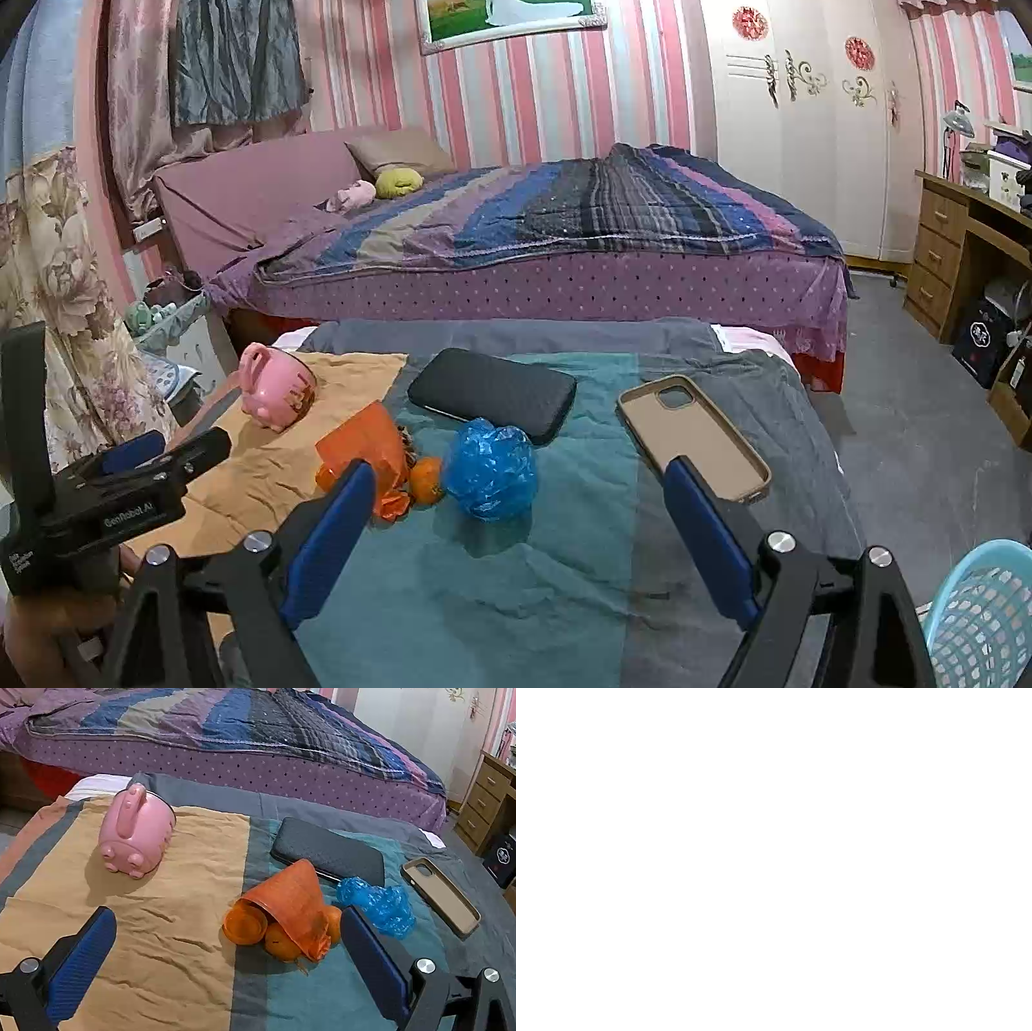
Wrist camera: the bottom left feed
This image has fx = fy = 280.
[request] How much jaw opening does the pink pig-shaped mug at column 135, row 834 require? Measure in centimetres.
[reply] ~7.1cm
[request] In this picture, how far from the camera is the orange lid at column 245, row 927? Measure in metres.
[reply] ~0.231m
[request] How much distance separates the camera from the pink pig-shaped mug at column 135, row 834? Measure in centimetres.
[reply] ~25.0cm
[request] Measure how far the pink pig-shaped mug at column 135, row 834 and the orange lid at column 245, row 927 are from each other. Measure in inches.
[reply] ~5.2in
